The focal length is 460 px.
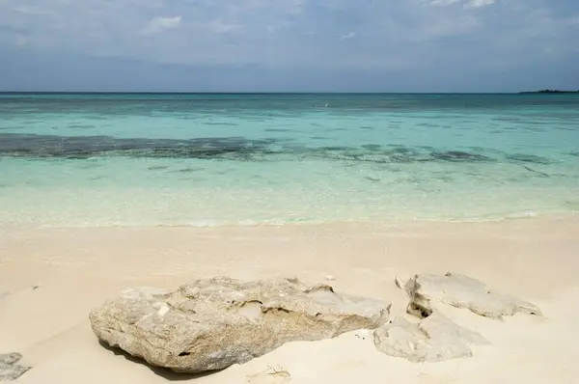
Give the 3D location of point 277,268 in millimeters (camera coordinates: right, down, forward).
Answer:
(-129, 820, 4902)

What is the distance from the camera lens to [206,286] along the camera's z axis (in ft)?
10.9

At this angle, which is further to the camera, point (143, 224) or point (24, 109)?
point (24, 109)

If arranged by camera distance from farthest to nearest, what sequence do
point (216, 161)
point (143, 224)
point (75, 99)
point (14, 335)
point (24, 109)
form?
point (75, 99) → point (24, 109) → point (216, 161) → point (143, 224) → point (14, 335)

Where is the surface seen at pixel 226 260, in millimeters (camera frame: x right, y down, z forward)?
(-704, 769, 5113)

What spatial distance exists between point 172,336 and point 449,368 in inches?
69.1

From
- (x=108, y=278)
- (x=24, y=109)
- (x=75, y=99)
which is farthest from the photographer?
(x=75, y=99)

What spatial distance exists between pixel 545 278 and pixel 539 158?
889 cm

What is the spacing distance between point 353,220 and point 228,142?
9796mm

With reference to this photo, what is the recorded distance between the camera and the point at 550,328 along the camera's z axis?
348 cm

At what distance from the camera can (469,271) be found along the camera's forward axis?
16.0ft

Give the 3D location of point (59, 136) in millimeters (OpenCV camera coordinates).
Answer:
(-8307, -2003, 16562)

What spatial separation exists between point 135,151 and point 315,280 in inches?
383

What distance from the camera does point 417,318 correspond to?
378 centimetres

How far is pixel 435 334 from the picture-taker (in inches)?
127

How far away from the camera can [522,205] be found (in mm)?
7625

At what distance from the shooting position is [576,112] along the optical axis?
1432 inches

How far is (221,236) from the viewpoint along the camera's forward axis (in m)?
5.88

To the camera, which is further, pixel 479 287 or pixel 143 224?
pixel 143 224

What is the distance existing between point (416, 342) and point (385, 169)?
769cm

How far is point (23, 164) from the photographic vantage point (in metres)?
10.6

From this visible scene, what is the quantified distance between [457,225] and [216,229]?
11.1ft

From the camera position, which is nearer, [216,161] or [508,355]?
[508,355]
